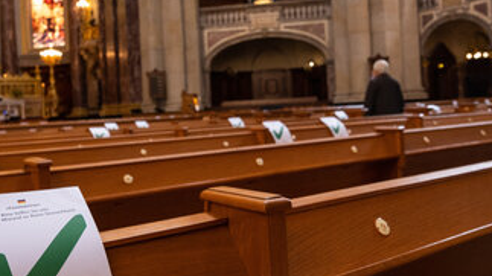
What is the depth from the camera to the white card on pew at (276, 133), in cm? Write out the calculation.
Edge pixels: (262, 122), (293, 141)
Physical size across the view ~ 27.7 cm
Apparent size = sqrt((293 - 262)**2 + (141 - 122)**2) = 36 px
Focal length ~ 570 px
Distance = focal length * physical size / apparent size = 570 * 27.7 / 36 = 438.6 cm
